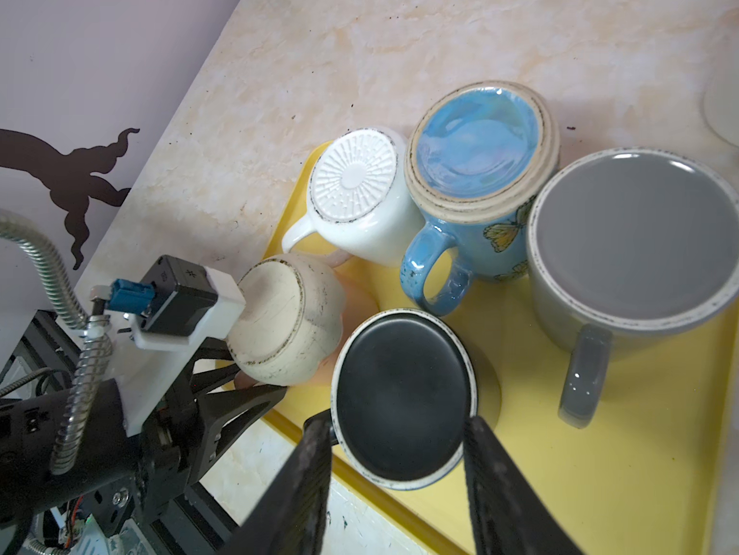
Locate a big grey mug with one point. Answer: [636, 237]
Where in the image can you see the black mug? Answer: [404, 397]
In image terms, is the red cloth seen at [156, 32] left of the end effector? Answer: not in frame
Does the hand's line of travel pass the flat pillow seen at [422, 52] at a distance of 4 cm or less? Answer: not in this picture
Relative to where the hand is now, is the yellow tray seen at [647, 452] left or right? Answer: right
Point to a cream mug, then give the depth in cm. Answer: [281, 321], 21 cm
